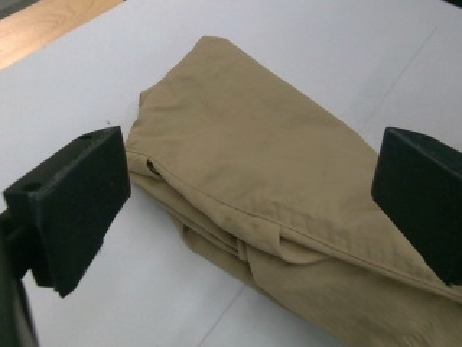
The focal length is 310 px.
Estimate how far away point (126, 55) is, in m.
0.322
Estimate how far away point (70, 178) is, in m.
0.074
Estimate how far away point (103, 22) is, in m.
0.345
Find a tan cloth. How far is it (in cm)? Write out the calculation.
Position in the image: (254, 166)
Edge pixels: (258, 288), (362, 142)
Size in the image = √((362 − 258)² + (288 − 142)²) = 179 px
Actual size ≈ 12.1 cm
Depth = focal length × actual size ÷ size in the image = 310 × 12.1 ÷ 179 = 21.0 cm
